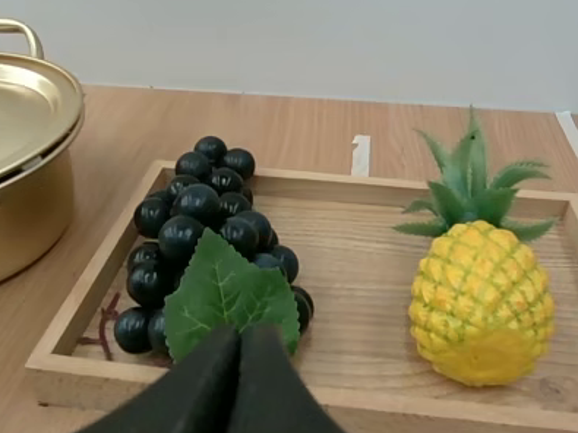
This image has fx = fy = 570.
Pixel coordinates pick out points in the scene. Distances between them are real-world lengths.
point x=471, y=329 / point x=499, y=21 distance: 0.297 meters
point x=471, y=329 observed depth: 0.211 meters
point x=411, y=122 to point x=344, y=95 dist: 0.065 meters
point x=315, y=152 to point x=329, y=313 straight line: 0.164 meters
